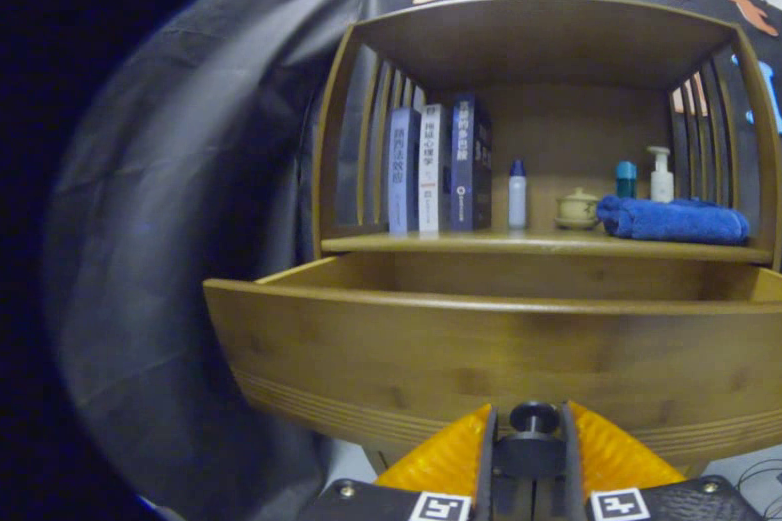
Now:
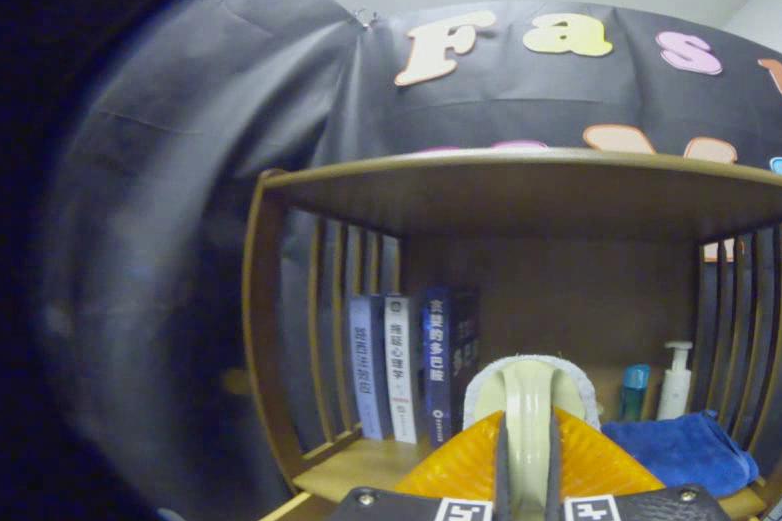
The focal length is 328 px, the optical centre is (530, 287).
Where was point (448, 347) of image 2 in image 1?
[472, 135]
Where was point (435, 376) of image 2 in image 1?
[460, 156]
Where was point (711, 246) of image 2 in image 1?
[679, 94]
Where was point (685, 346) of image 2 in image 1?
[664, 151]
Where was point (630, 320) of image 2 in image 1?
[618, 145]
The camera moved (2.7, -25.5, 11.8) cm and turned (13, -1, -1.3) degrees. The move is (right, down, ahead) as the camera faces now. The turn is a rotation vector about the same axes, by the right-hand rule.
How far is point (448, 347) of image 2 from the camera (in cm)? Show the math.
In image 1: (472, 135)
Lens distortion: too large to triangulate
Estimated depth ~ 40.2 cm
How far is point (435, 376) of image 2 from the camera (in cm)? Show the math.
In image 1: (460, 156)
Lens distortion: too large to triangulate
Estimated depth ~ 40.1 cm
